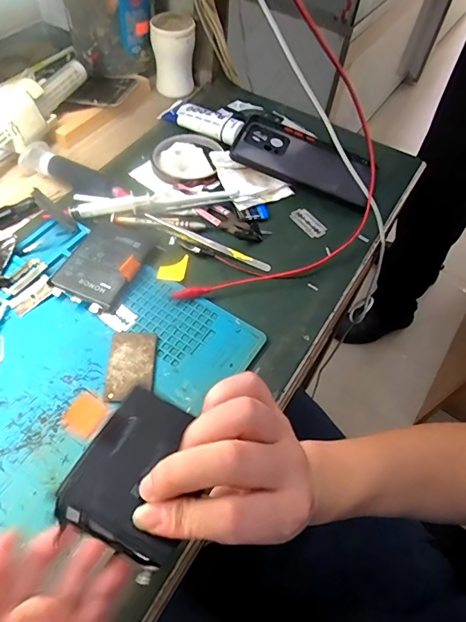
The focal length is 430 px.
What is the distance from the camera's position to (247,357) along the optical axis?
1.181 feet

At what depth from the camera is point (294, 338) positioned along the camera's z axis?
1.218ft

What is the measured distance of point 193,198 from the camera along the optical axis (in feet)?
1.47

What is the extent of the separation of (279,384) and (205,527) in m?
0.17

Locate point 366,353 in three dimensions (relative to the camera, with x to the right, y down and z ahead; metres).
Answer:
(0.382, 0.122, 1.228)

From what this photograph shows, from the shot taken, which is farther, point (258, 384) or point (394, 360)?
point (394, 360)

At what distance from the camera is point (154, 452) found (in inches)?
9.04

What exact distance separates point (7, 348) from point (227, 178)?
0.889ft

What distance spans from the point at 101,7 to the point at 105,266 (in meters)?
0.33

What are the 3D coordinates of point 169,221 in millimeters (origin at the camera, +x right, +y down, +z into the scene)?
(-65, -91, 431)

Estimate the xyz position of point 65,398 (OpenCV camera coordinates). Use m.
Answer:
(-0.129, 0.067, 0.330)

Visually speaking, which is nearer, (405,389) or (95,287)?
(95,287)

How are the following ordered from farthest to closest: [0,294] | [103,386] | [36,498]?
[0,294] → [103,386] → [36,498]

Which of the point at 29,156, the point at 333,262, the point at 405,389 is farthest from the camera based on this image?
the point at 405,389

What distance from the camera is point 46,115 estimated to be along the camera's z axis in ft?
1.55

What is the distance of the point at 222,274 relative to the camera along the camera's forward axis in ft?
1.34

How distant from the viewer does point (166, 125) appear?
526mm

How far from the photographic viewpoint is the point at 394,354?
49.57 inches

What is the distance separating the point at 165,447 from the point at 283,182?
1.083 feet

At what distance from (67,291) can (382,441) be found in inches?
11.47

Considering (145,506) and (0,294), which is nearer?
(145,506)

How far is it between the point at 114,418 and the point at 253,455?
0.08m

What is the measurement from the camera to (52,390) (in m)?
0.33
